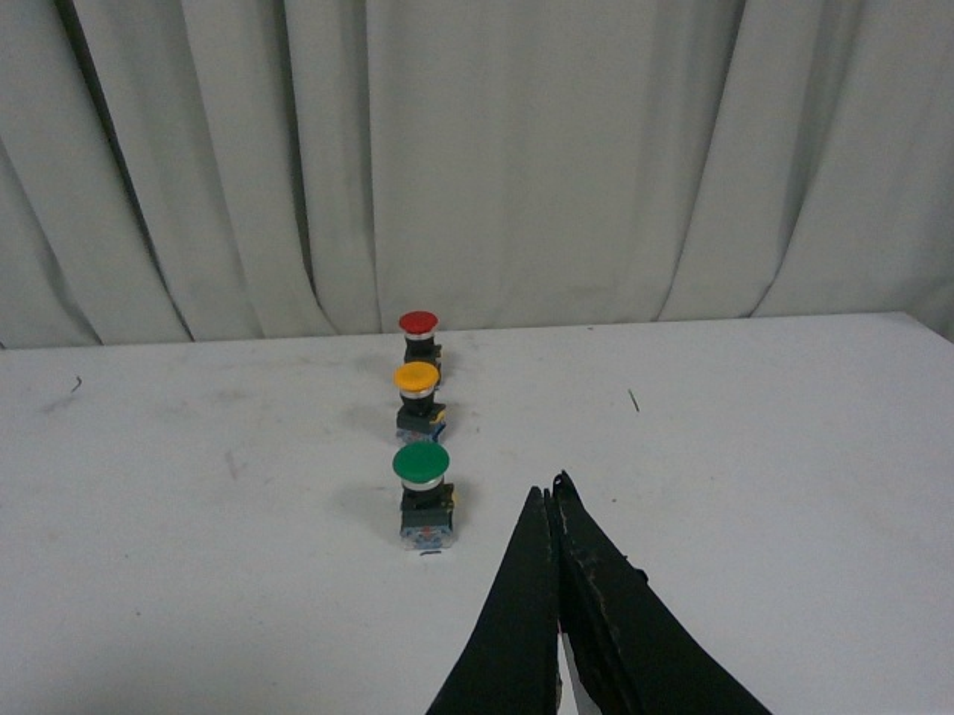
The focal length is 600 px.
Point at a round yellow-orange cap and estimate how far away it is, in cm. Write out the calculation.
Location: (415, 376)
Endpoints: (394, 377), (438, 377)
Span in pixels = 438 - 394 = 44 px
Real span ≈ 3.7 cm
Distance from the camera = focal length · real span / span in pixels = 600 · 3.7 / 44 = 50.5 cm
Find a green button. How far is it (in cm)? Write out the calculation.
Location: (422, 462)
Endpoints: (399, 473), (444, 450)
Span in pixels = √((444 - 399)² + (473 - 450)²) = 51 px
Real span ≈ 3.5 cm
Distance from the camera = focal length · real span / span in pixels = 600 · 3.5 / 51 = 41.2 cm
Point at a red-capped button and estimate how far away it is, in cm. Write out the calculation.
Location: (419, 321)
Endpoints: (398, 323), (437, 323)
Span in pixels = 437 - 398 = 39 px
Real span ≈ 3.8 cm
Distance from the camera = focal length · real span / span in pixels = 600 · 3.8 / 39 = 58.5 cm
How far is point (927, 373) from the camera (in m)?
0.62
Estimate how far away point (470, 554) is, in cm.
42.8
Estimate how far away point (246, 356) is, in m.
0.68
